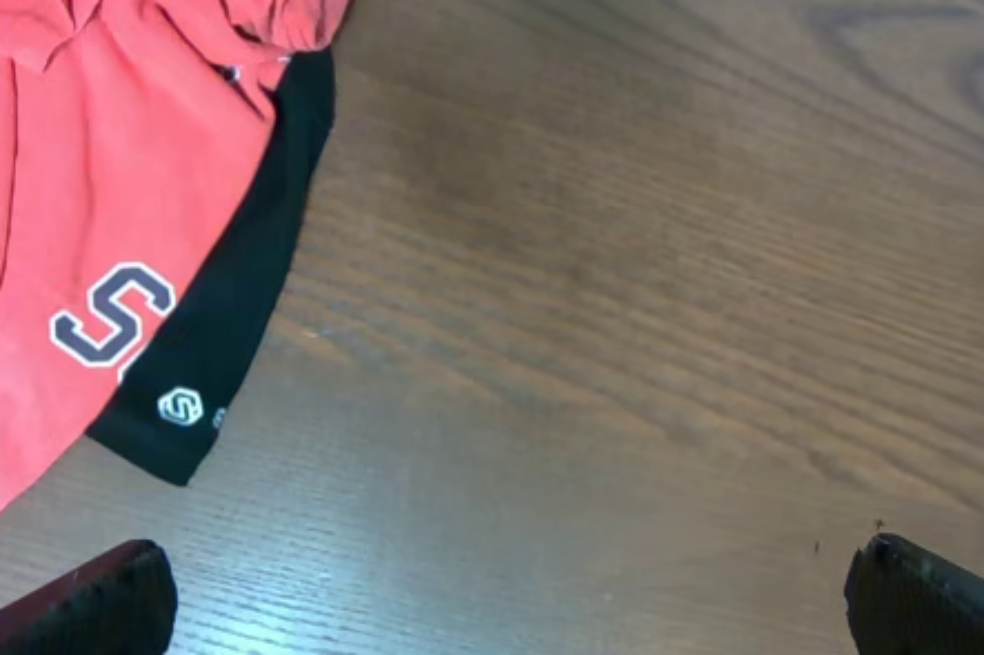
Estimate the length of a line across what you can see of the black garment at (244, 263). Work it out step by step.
Physical size: about 19.3 cm
Endpoints: (136, 462), (335, 100)
Size in the image = sqrt((335 - 136)^2 + (462 - 100)^2) = 413 px
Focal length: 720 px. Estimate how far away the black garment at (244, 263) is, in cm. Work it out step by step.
Distance from the camera = focal length * physical size / size in the image = 720 * 19.3 / 413 = 33.6 cm
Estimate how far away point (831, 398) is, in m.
0.389
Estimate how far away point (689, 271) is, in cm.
38.2
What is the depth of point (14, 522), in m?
0.318
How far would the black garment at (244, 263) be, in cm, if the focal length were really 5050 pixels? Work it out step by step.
Distance from the camera = focal length * physical size / size in the image = 5050 * 19.3 / 413 = 236.0 cm
